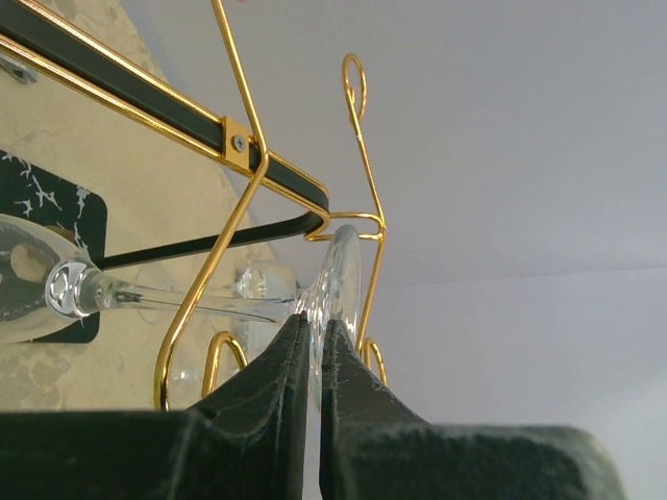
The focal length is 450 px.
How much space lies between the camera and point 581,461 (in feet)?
0.103

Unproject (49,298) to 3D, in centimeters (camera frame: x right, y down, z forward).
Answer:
(-11.0, 1.9, 17.4)

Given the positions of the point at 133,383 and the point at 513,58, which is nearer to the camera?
the point at 133,383

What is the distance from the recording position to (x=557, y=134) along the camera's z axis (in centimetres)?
65.5

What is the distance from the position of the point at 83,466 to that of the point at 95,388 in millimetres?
465

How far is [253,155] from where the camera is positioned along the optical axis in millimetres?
202

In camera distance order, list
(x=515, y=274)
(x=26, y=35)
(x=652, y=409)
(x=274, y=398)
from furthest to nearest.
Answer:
(x=515, y=274), (x=652, y=409), (x=26, y=35), (x=274, y=398)

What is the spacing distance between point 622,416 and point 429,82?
0.710 meters

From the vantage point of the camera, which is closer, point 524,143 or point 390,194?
point 524,143

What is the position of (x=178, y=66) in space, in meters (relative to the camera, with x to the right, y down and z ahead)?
(-0.204, -0.243, 0.595)

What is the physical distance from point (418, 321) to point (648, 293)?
19.27 inches

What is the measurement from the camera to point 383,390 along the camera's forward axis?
0.287 ft

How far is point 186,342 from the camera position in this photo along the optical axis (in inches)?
23.40

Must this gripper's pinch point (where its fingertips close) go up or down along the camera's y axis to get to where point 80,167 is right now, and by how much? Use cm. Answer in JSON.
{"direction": "up", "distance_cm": 10.6}

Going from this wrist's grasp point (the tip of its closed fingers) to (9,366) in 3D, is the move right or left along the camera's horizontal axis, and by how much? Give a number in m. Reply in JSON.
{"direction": "left", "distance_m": 0.244}

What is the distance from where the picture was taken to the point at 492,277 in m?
1.012

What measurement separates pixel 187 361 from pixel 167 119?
0.491 meters

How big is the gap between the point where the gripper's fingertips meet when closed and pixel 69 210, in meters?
0.335

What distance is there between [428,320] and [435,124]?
0.491 m

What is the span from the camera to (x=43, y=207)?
0.365m

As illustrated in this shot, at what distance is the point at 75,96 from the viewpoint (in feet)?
1.435

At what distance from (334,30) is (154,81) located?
44.4 centimetres

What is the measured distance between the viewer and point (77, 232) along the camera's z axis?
39.9 centimetres

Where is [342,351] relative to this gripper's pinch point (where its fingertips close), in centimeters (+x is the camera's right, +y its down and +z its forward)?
(0.7, -0.1, -3.8)

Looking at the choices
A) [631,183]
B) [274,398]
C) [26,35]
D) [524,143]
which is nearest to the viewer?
[274,398]

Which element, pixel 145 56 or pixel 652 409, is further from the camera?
pixel 652 409

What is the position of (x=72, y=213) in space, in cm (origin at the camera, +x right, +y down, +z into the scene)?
(-22.8, -3.2, 39.4)
